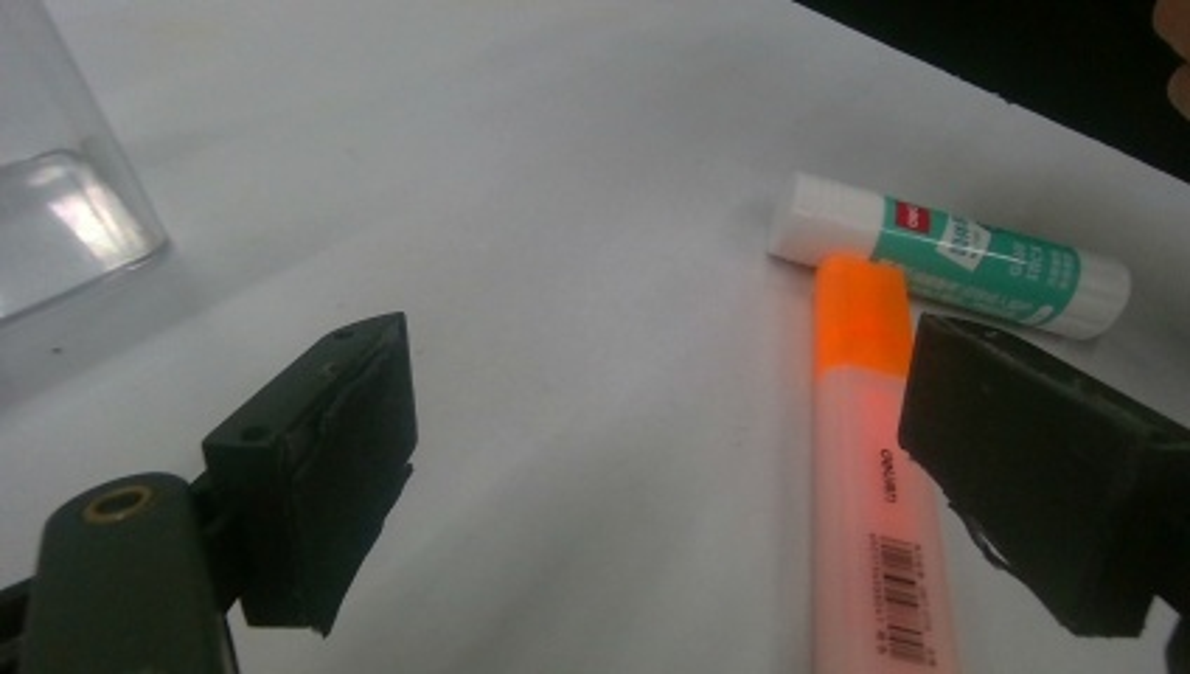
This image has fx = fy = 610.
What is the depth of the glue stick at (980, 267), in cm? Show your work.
Real size ~ 10.1 cm
Endpoints: (777, 211), (1123, 307)
Apparent size = sqrt((1123 - 777)**2 + (307 - 211)**2) = 359 px
Depth = focal length * real size / apparent size = 610 * 10.1 / 359 = 17.2 cm
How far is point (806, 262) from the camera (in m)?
0.183
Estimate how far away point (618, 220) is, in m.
0.193
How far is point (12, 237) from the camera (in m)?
0.155
